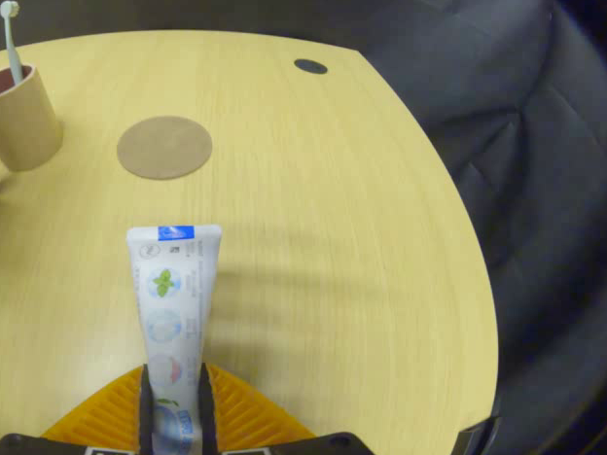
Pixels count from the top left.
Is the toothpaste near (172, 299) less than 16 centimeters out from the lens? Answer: Yes
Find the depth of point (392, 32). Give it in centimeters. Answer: 48.5 centimeters
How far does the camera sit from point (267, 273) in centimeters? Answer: 23.4 centimeters
